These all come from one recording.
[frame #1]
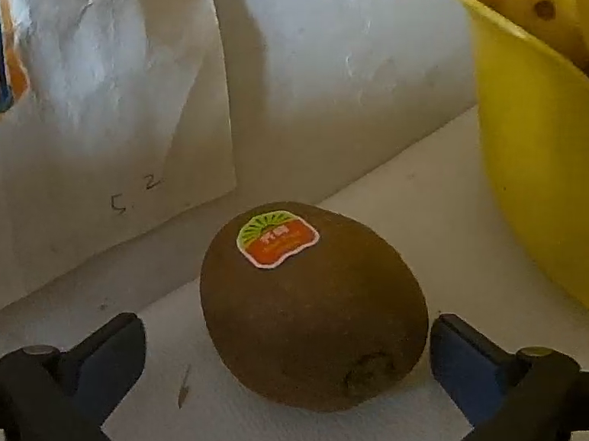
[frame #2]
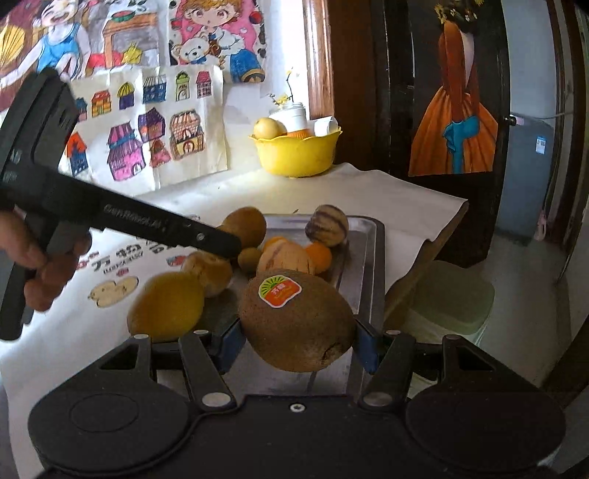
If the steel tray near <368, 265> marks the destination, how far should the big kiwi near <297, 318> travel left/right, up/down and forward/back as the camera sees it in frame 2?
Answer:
right by 0.072 meters, then up by 0.014 meters, then forward by 0.163 meters
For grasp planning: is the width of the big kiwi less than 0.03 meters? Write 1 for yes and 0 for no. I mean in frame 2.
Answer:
0
